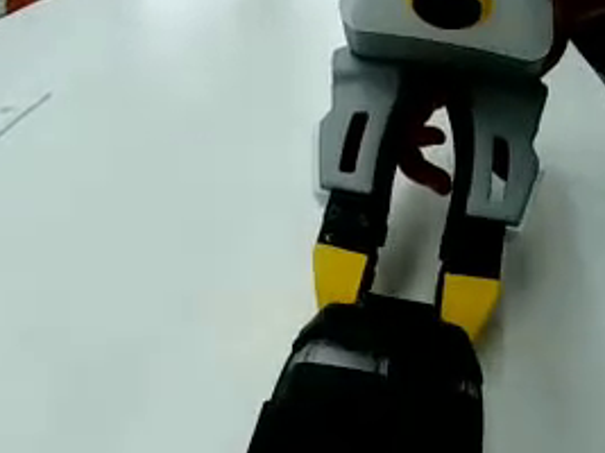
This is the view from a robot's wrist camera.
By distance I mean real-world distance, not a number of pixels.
Point [223, 220] and point [116, 395] sit about 4 inches from each other.
In terms of distance to the camera, between point [112, 141] and point [116, 395] the larger belongs to point [112, 141].
From the viewpoint of this photo, point [105, 121] is 15 inches away.
Point [105, 220] sits 10 inches from the camera.
In camera coordinates, point [234, 300] has a depth of 8 inches.
From the lens, point [55, 349] is about 8 inches away.
The straight-line distance between point [234, 300] and point [112, 141] is 8 inches.
Measured from the camera, point [223, 220] is 10 inches away.
